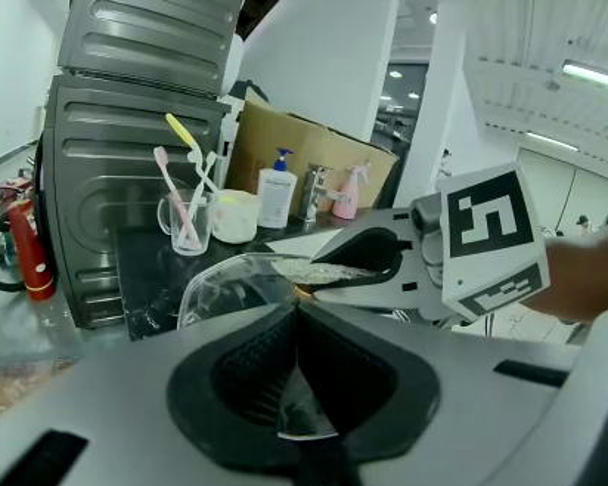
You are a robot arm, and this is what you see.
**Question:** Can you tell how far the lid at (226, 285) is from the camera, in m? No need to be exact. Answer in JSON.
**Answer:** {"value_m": 0.32}

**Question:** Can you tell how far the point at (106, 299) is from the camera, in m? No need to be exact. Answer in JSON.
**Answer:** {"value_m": 0.63}

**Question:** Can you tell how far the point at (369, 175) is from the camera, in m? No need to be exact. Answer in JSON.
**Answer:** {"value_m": 0.88}

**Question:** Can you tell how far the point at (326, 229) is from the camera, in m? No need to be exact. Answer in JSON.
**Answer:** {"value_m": 0.68}

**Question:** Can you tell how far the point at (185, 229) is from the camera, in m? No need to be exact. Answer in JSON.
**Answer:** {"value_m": 0.35}

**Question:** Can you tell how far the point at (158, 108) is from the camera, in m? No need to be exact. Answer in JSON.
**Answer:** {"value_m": 0.47}

